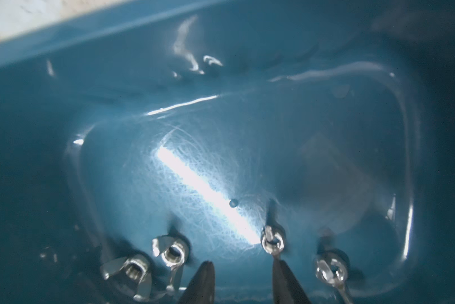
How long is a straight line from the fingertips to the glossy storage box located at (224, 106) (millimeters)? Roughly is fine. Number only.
80
